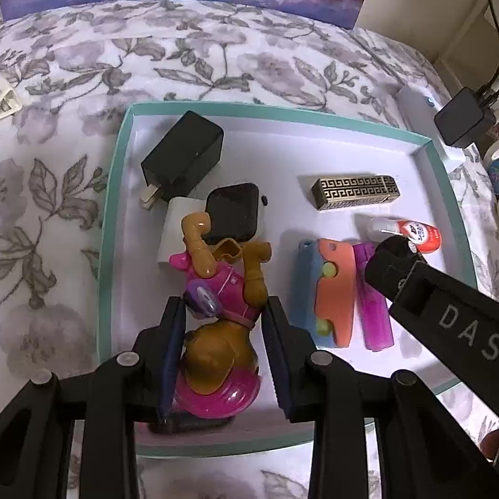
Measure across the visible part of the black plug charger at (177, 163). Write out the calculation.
Actual size: about 6.9 cm
Opposite edges: (142, 204), (213, 123)
Size in pixels = sqrt((213 - 142)^2 + (204 - 123)^2) = 108 px
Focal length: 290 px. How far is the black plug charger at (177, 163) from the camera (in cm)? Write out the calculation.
Distance = focal length * actual size / size in pixels = 290 * 6.9 / 108 = 18.5 cm
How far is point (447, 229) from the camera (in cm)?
21.4
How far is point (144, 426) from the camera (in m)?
0.15
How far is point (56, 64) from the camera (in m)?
0.24
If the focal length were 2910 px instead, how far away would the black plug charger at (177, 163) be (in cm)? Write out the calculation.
Distance = focal length * actual size / size in pixels = 2910 * 6.9 / 108 = 185.9 cm
